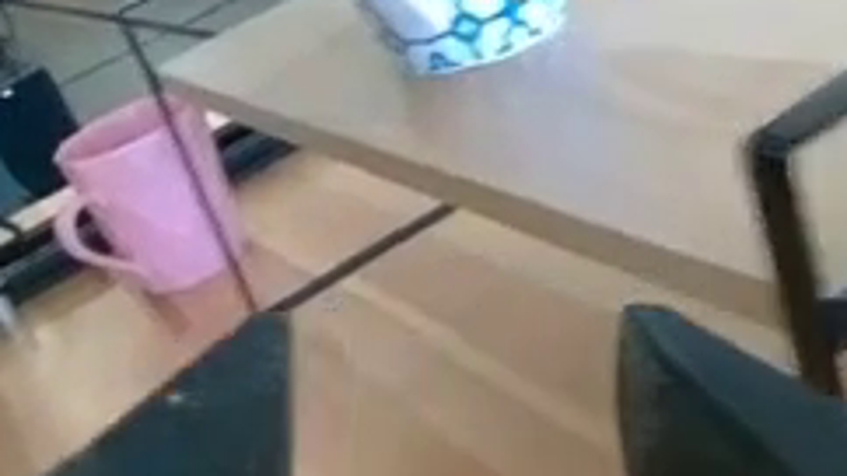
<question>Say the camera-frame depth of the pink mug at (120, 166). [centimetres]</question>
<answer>63.3</answer>
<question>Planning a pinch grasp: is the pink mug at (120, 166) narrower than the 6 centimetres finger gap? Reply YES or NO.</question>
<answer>NO.</answer>
